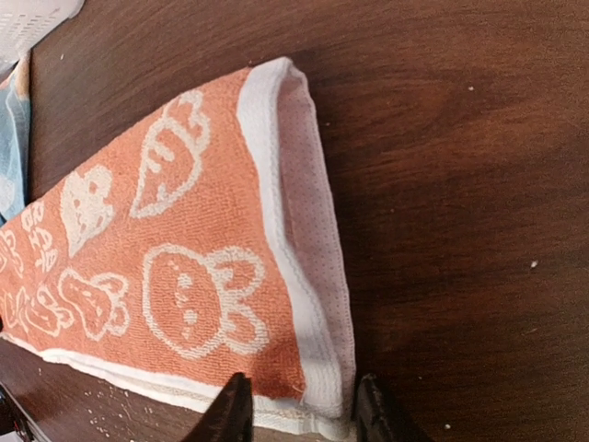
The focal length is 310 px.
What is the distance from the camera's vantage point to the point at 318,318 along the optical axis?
0.082m

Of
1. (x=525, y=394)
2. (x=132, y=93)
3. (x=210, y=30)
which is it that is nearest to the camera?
(x=525, y=394)

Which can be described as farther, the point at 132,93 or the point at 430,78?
the point at 132,93

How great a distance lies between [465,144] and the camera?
8.0cm

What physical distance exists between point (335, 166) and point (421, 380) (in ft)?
0.244

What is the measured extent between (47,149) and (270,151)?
8.93 inches

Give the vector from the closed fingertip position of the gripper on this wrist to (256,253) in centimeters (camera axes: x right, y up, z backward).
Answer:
(-1.5, 4.4, -0.3)

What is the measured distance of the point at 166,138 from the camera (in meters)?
0.107

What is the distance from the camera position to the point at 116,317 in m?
0.131

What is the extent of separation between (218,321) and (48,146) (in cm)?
21.4

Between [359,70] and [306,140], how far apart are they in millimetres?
31

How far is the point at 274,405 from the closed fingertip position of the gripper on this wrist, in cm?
1.3

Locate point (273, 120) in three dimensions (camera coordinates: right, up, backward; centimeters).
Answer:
(-0.7, 2.6, -7.9)

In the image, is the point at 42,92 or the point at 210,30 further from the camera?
the point at 42,92

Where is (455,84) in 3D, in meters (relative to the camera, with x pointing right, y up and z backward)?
(0.047, 0.041, -0.080)

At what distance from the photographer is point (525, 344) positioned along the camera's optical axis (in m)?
0.072

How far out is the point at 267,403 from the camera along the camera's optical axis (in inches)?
3.69

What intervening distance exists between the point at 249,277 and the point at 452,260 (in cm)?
6.2

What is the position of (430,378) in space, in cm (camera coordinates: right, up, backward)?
(4.2, -5.0, -8.4)

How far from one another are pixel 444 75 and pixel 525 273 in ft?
0.209

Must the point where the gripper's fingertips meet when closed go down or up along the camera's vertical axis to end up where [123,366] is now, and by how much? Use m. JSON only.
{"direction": "down", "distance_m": 0.022}

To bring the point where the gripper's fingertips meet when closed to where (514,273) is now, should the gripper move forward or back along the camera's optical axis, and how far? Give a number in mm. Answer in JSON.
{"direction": "back", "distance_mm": 18}

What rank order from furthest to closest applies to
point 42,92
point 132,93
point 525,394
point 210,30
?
1. point 42,92
2. point 132,93
3. point 210,30
4. point 525,394

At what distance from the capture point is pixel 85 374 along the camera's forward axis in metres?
0.172

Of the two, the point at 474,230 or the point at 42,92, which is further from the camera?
the point at 42,92

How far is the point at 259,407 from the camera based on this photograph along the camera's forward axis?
95 millimetres

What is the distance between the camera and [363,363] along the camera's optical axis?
93 millimetres
